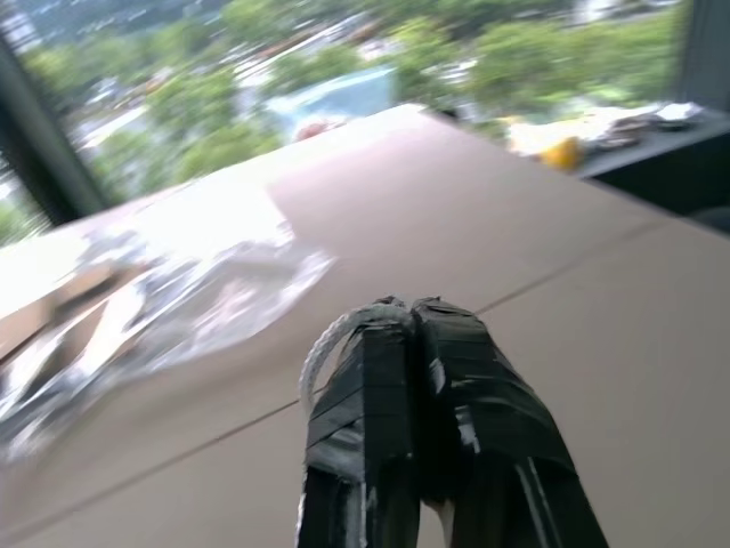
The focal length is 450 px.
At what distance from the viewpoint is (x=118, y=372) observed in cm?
32.4

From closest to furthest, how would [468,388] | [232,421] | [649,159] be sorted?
1. [468,388]
2. [232,421]
3. [649,159]

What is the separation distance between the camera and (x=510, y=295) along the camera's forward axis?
0.300 meters

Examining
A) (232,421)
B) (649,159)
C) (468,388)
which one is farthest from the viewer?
(649,159)

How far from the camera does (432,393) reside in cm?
6.7

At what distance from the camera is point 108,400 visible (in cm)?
30.5

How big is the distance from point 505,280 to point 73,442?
30.2cm

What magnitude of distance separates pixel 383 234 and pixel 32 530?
31.3 centimetres

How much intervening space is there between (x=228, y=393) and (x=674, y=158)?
0.934m

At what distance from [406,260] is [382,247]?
34mm

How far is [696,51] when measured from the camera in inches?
36.28

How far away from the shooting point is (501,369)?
0.229 ft

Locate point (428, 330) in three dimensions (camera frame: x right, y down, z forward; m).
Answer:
(0.012, 0.010, 0.078)

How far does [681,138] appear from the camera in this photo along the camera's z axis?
0.860 m

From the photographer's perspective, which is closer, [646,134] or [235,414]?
[235,414]

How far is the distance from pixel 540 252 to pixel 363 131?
0.463 metres

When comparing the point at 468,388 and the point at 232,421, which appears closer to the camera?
the point at 468,388

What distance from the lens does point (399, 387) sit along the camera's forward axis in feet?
0.212

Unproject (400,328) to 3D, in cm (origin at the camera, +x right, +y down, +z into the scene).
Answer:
(0.7, 1.0, 8.1)

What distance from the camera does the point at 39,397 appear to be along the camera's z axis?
12.51 inches

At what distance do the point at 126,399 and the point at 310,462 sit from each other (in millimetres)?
290

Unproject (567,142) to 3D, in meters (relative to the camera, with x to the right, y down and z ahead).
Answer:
(0.419, -0.266, 0.903)

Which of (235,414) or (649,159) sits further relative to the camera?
(649,159)
